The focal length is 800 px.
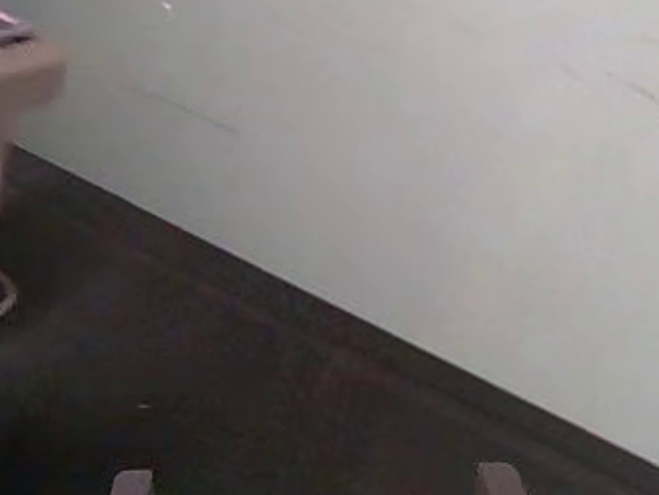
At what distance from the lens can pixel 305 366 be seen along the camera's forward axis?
0.41 m

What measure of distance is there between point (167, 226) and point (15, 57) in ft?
0.95

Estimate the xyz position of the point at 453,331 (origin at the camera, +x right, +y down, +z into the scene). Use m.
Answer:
(0.117, 0.080, 0.784)

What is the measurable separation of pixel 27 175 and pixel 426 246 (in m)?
0.41

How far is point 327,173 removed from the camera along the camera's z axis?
759 millimetres

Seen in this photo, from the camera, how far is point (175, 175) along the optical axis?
2.632ft

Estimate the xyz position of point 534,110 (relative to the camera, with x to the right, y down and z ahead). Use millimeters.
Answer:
(172, -117, 687)

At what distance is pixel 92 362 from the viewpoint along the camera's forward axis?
1.154ft

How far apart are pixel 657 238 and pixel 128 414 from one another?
1.700ft

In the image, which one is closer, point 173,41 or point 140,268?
point 140,268

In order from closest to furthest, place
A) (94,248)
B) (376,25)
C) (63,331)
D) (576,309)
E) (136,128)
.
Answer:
1. (63,331)
2. (94,248)
3. (376,25)
4. (576,309)
5. (136,128)

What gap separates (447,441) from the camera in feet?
1.31

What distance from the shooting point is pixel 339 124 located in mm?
737

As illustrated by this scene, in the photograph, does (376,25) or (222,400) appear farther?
(376,25)

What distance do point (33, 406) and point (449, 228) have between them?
1.617 feet

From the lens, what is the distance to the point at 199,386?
36.7 centimetres

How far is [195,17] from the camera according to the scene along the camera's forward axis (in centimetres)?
73.3

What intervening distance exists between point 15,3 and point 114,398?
584 millimetres

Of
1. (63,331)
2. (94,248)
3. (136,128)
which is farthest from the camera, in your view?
(136,128)

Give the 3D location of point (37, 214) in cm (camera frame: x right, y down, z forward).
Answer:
(-16.2, -1.8, 43.0)

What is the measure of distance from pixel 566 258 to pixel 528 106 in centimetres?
14.1

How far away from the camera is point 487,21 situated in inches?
26.37
